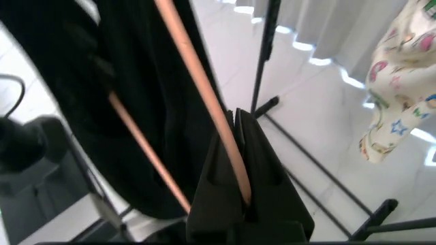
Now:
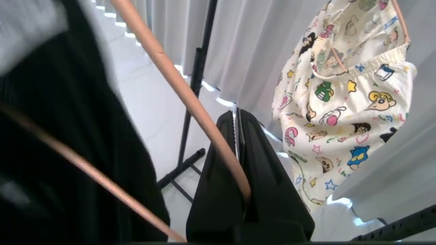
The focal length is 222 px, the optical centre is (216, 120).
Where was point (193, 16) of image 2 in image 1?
out of view
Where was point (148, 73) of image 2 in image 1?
[220, 20]
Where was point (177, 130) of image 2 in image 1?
[250, 78]
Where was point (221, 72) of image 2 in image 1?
[299, 9]
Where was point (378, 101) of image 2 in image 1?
out of view
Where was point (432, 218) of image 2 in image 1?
out of view
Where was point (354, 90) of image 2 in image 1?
out of view
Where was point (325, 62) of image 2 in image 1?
out of view
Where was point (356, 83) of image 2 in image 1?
out of view
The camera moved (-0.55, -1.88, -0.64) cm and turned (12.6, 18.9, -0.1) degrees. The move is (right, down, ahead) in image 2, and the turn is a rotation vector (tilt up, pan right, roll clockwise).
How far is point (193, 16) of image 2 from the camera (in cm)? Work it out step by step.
Match in image 1: out of view, so can't triangulate
Depth by eye ≈ 147.6 cm
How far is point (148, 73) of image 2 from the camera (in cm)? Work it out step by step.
Match in image 1: (220, 20)
Lens distortion: small
With the camera's turn undone = (220, 20) rotated by (-12.6, -18.9, 0.1) degrees = (147, 71)
Parallax in y = 71 - 73 = -2 px, too small to triangulate
Depth by eye ≈ 172.1 cm
